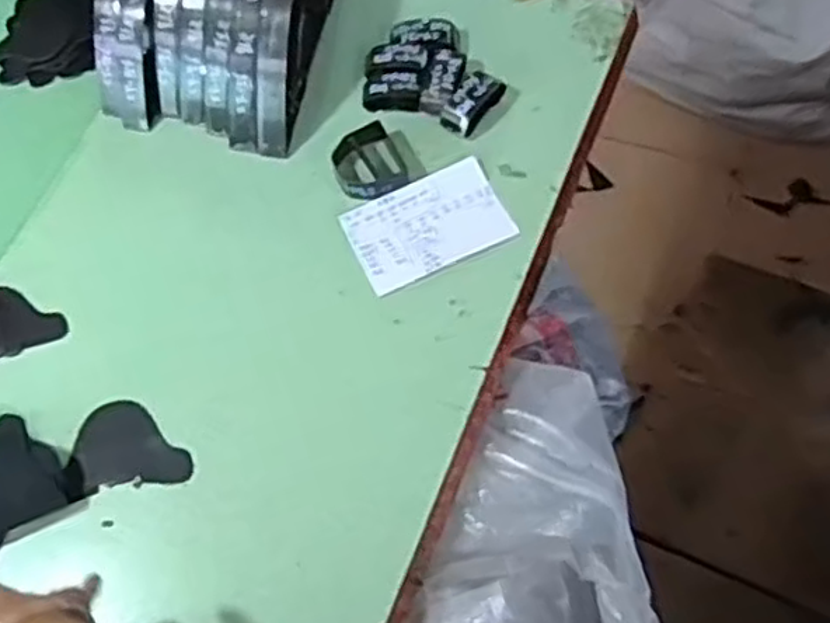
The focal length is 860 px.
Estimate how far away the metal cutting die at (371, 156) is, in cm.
90.4
